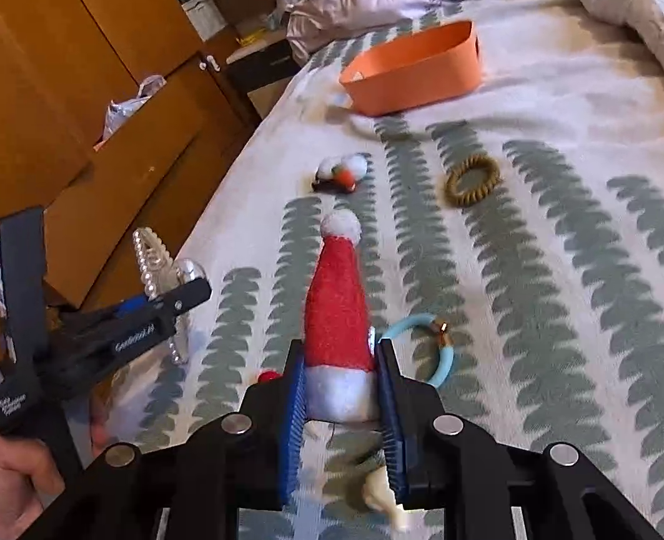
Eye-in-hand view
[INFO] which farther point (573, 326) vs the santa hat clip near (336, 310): point (573, 326)
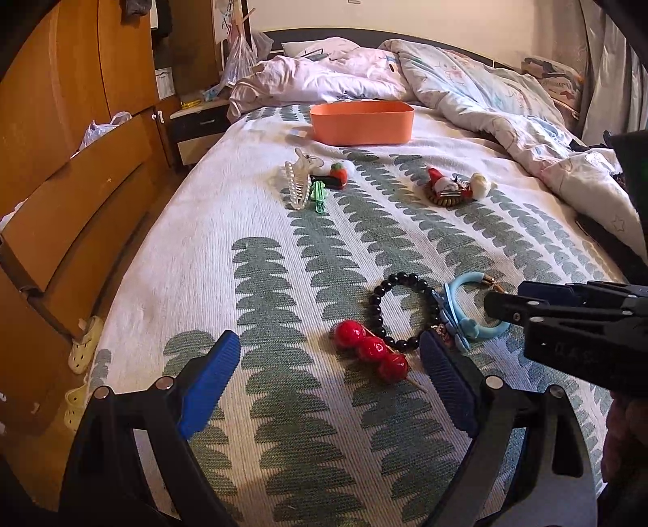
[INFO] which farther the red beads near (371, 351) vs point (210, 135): point (210, 135)
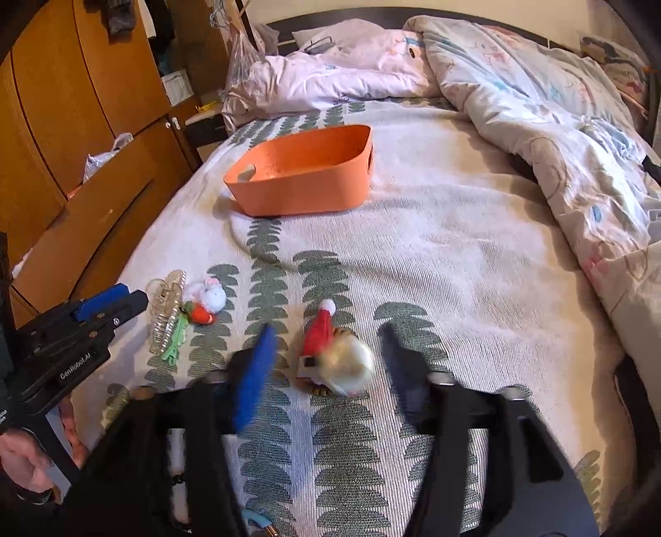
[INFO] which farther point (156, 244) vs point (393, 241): point (156, 244)
